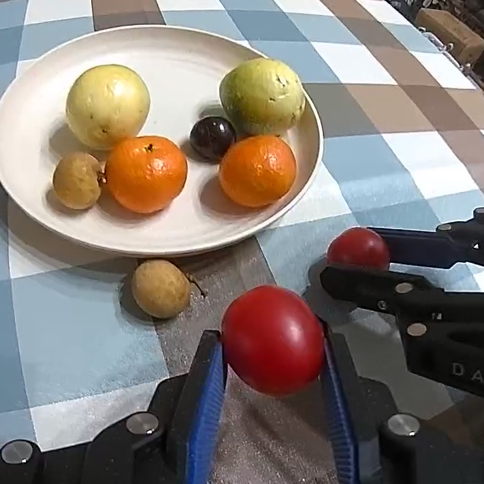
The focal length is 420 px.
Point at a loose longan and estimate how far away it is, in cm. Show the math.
Position in the image: (160, 288)
Endpoints: (137, 266), (182, 311)
Size in pixels = √((182 - 137)² + (311 - 266)²) = 64 px
Physical size ≈ 2.8 cm
Depth = focal length × physical size / size in pixels = 420 × 2.8 / 64 = 18.4 cm
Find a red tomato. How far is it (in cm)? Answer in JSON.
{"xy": [275, 337], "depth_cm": 11.2}
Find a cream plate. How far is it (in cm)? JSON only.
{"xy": [149, 237], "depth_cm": 20.5}
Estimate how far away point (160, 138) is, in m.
0.202
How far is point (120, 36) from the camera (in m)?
0.269
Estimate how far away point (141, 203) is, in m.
0.195
